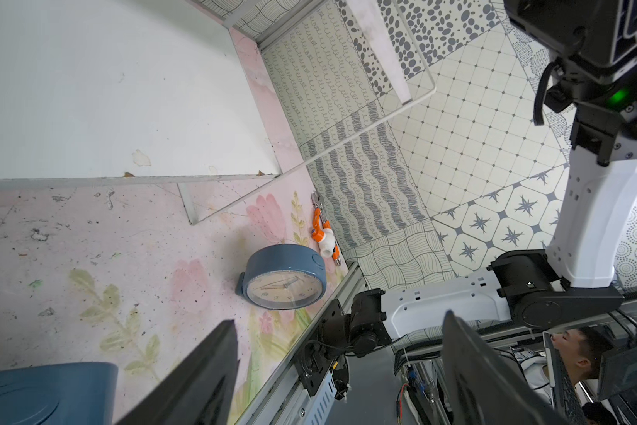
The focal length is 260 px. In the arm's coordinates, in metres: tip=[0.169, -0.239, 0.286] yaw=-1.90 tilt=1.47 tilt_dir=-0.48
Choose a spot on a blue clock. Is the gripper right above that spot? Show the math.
Blue clock: at (283, 279)
Where the gripper would land: (104, 412)
Gap right in the image ≈ 0.141 m
Gap up in the image ≈ 0.174 m
Image right, in the arm's axes = (cos(yaw), sin(yaw)) = (cos(-1.90), sin(-1.90)) = (-0.323, -0.946)
Image up, in the arm's axes = (-sin(yaw), cos(yaw)) = (0.946, -0.323)
Move = gap right × image right + gap up × image up = 0.141 × (-0.323, -0.946) + 0.174 × (0.946, -0.323) = (0.119, -0.190) m
Target = tip + move = (0.169, -0.239) + (0.119, -0.190) = (0.288, -0.429) m
Length of the move = √(0.119² + (-0.190)²) = 0.224 m
Lined up (within 0.02 m)? 0.224 ≥ 0.02, so no
